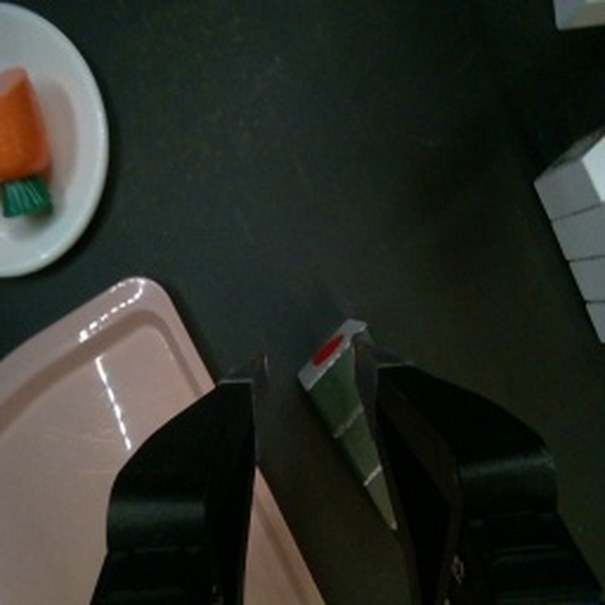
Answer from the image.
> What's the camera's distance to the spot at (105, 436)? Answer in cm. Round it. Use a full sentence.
Along the camera's viewing axis, the spot at (105, 436) is 20 cm out.
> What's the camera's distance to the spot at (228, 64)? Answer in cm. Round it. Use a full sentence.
Along the camera's viewing axis, the spot at (228, 64) is 20 cm out.
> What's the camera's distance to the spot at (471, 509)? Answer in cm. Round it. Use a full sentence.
Along the camera's viewing axis, the spot at (471, 509) is 7 cm out.
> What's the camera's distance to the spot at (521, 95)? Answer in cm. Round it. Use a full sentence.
Along the camera's viewing axis, the spot at (521, 95) is 23 cm out.
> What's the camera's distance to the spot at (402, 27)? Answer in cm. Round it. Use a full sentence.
Along the camera's viewing axis, the spot at (402, 27) is 22 cm out.
